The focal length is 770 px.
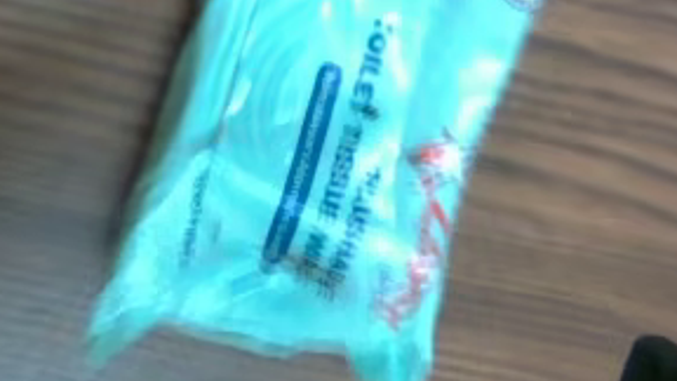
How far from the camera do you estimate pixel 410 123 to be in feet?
0.505

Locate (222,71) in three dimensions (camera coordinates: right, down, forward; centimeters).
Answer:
(-2.3, -2.3, 14.8)

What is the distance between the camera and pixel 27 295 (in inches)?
7.03

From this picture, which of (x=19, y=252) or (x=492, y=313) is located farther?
(x=492, y=313)

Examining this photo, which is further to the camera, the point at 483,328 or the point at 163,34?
the point at 483,328

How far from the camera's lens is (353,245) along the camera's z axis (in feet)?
0.519

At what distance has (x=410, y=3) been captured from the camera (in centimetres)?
15.0

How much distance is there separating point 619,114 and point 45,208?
5.41 inches

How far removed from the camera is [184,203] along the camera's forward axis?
0.506 feet

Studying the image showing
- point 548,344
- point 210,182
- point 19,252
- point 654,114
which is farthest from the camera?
point 654,114

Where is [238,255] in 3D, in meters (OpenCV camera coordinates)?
(-0.021, 0.013, 0.158)

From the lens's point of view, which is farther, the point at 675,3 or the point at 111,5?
the point at 675,3

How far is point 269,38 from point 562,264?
3.96 inches

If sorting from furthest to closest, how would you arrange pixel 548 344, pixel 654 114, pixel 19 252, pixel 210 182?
pixel 654 114 → pixel 19 252 → pixel 210 182 → pixel 548 344

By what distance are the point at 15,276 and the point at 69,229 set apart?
0.060ft

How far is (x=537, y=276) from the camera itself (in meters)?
0.204

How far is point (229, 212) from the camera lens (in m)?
0.155

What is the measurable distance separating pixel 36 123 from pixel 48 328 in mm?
52

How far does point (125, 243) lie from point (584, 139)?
0.363 feet

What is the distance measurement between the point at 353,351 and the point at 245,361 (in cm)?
3.6

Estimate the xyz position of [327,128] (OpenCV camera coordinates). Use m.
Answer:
(-0.003, -0.012, 0.152)

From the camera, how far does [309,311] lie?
0.166 meters

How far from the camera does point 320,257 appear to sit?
15.9 cm
